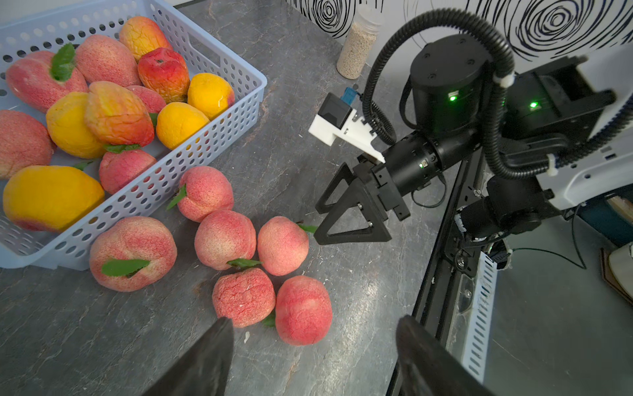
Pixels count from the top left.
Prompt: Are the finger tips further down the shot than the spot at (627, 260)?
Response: Yes.

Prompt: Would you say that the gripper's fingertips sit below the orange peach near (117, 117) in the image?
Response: Yes.

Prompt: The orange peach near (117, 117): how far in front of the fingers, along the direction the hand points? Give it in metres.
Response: Close to 0.195 m.

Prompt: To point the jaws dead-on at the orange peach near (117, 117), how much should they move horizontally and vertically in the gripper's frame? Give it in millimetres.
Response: Go 218 mm left and 53 mm up.

